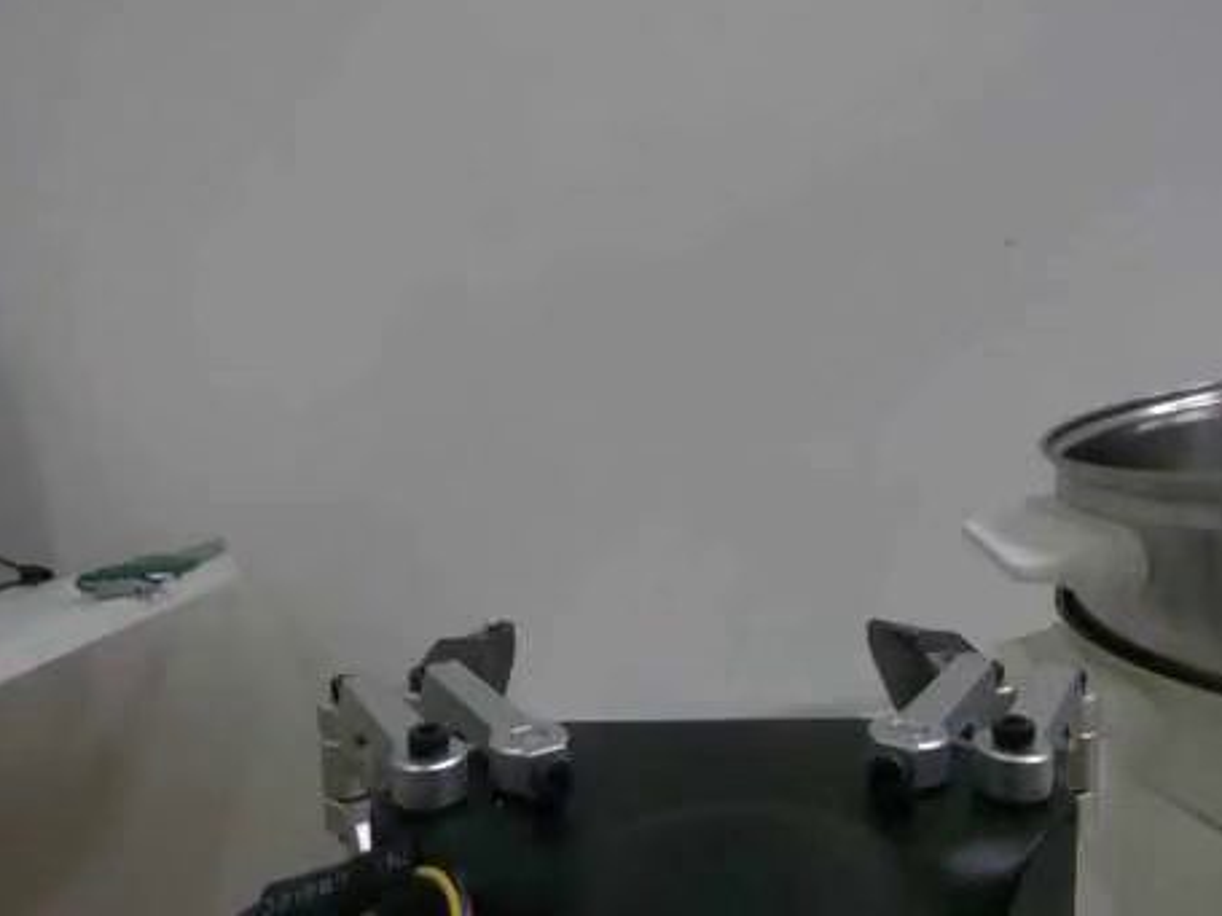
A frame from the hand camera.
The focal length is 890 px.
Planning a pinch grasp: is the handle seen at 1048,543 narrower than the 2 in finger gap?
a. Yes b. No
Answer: b. No
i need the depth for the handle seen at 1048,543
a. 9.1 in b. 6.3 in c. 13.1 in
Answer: c. 13.1 in
